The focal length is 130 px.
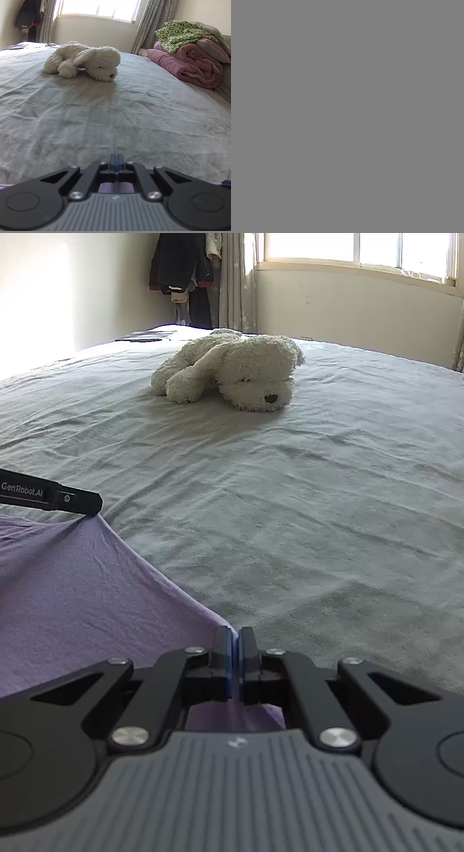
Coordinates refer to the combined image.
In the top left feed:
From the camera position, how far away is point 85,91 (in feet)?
1.107

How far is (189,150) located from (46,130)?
269mm

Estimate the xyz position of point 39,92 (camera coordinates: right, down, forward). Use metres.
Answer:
(-0.184, -0.059, 0.284)

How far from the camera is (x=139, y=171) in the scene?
87 mm

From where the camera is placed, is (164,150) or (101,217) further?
(164,150)

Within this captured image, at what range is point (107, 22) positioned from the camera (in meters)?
1.908

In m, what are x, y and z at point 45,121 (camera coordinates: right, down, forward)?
(-0.122, 0.009, 0.210)

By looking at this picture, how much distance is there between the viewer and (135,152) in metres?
0.199

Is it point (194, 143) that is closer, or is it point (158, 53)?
point (194, 143)

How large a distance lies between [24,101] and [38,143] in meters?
0.139

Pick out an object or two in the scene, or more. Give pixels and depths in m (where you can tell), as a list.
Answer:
- window [99,8]
- green patterned cover [177,37]: 0.825 m
- white plush dog [88,61]: 0.387 m

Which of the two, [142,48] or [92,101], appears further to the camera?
[142,48]

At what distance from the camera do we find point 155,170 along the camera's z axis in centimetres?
8.8

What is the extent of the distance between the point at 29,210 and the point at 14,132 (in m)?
0.183

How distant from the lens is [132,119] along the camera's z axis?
0.276 meters

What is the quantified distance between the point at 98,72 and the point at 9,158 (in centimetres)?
35.3

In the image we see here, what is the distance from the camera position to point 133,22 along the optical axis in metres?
1.950

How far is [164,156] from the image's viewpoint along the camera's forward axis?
0.203 m
